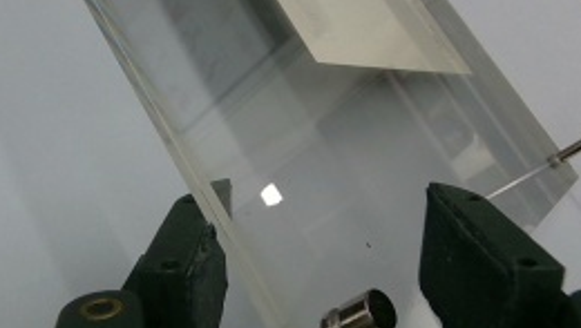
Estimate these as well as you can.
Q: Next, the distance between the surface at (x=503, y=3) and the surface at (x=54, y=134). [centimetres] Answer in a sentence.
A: The surface at (x=503, y=3) and the surface at (x=54, y=134) sit about 30.9 centimeters from each other.
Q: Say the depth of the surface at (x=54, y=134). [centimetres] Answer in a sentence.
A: From where the picture was taken, the surface at (x=54, y=134) is about 14.3 centimeters away.
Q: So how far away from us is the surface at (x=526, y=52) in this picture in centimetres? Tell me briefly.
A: The surface at (x=526, y=52) sits 31.7 centimeters from the camera.
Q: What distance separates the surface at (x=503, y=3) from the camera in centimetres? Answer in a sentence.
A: From the look of it, the surface at (x=503, y=3) is 34.0 centimeters from the camera.
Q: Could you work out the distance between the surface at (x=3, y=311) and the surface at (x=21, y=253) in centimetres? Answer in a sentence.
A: The actual distance between the surface at (x=3, y=311) and the surface at (x=21, y=253) is close to 1.5 centimeters.
